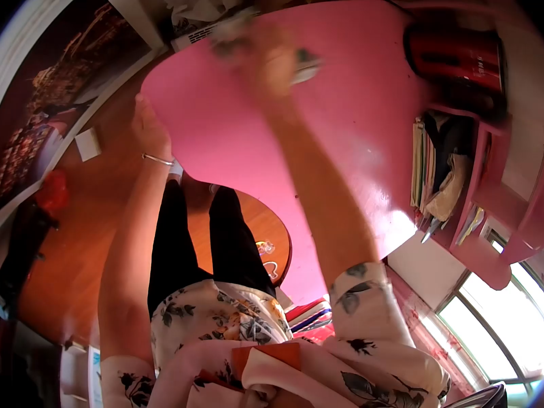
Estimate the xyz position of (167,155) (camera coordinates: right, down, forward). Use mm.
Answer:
(-154, -72, 277)

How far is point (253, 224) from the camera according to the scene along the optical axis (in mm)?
1341

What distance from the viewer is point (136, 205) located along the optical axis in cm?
24.6

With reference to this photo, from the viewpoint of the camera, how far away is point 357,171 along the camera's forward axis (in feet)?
1.429

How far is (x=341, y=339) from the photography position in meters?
0.184

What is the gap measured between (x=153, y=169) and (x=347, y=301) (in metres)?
0.299

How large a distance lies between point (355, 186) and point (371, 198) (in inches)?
3.11

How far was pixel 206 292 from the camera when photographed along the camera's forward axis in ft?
1.274

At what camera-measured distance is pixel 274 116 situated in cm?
26.2

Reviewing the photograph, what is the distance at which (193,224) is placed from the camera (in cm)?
108.9

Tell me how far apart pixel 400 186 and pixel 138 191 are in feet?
2.005

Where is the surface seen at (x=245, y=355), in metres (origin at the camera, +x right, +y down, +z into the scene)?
(-0.030, 0.168, 0.186)

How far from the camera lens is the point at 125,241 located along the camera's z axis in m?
0.228

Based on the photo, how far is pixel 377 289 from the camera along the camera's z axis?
0.635ft

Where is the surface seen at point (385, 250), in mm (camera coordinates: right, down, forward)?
(398, 160, 645)
